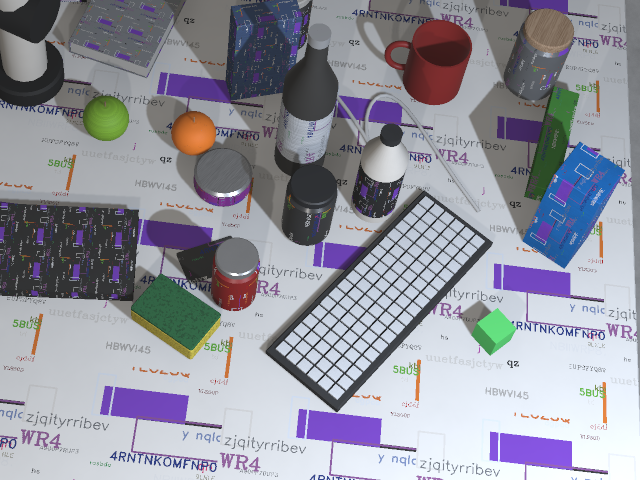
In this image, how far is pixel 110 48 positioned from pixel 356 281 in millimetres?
531

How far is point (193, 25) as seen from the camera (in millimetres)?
2147

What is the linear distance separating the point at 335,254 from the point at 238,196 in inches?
6.46

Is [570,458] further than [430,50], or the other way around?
[430,50]

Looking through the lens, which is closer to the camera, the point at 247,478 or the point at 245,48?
the point at 247,478

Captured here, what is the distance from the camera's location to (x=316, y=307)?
190.6 cm

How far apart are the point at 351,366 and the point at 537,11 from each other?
62.1 cm

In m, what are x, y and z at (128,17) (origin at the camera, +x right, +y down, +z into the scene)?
(-0.297, -0.345, 2.108)

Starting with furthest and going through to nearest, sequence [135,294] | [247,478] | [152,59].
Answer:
[152,59] → [135,294] → [247,478]

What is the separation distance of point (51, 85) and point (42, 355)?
16.79 inches

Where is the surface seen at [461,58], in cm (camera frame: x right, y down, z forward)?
(22.0, -28.2, 211.4)

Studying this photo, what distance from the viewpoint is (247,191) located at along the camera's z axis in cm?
198.9

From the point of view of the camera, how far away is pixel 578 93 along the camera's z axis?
2115 mm

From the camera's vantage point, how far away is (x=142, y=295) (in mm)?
1866

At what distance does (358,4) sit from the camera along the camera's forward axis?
220.3 centimetres

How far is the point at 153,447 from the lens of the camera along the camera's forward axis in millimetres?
1799

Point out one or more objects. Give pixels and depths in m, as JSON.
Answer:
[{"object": "mug", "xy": [436, 50], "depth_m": 2.142}]

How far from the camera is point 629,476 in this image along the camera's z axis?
184.9cm
